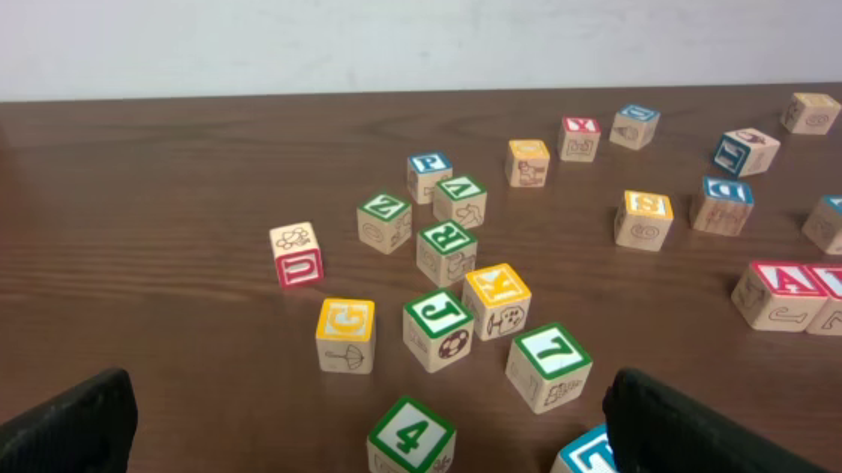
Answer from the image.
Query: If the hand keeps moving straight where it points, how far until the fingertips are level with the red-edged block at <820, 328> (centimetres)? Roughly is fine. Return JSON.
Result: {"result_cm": 16}
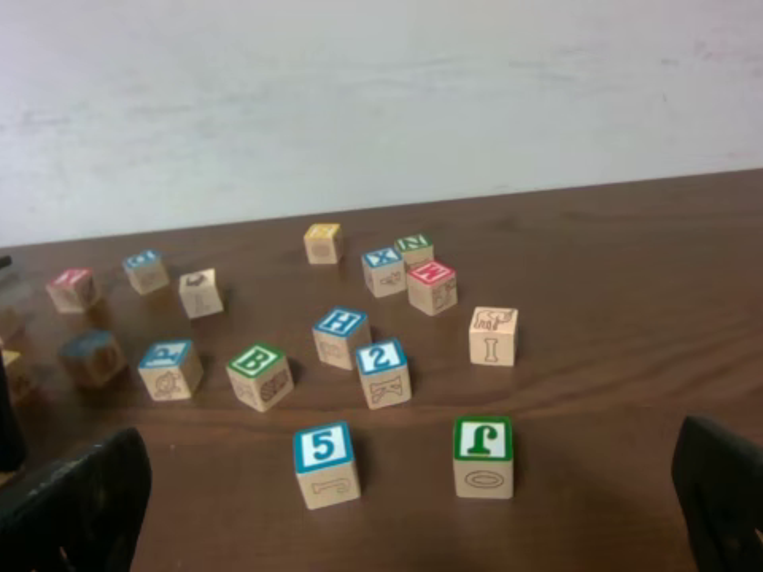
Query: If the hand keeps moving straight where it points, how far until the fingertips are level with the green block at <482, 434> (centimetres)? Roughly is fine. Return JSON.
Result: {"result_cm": 14}
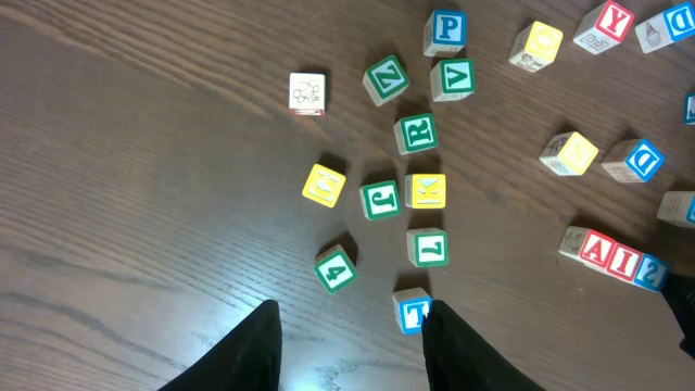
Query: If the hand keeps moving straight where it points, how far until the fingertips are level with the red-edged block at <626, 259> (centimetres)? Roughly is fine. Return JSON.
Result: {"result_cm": 20}
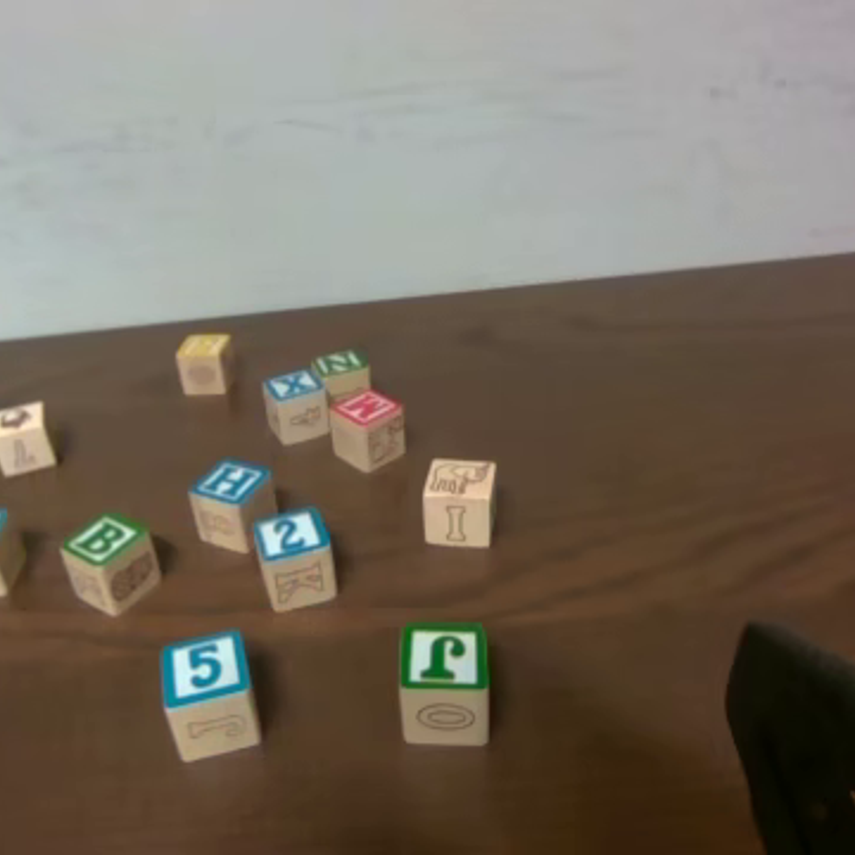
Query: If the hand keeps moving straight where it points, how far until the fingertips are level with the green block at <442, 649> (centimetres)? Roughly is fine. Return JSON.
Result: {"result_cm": 14}
